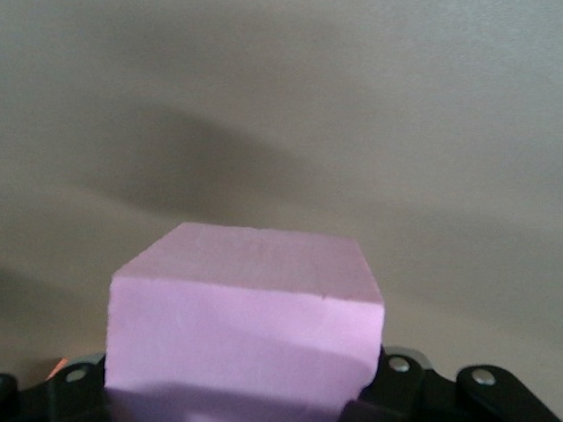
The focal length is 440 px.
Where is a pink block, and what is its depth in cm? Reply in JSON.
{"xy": [242, 328], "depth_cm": 10.3}
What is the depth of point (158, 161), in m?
0.293
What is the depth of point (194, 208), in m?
0.301
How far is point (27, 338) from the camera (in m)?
0.360
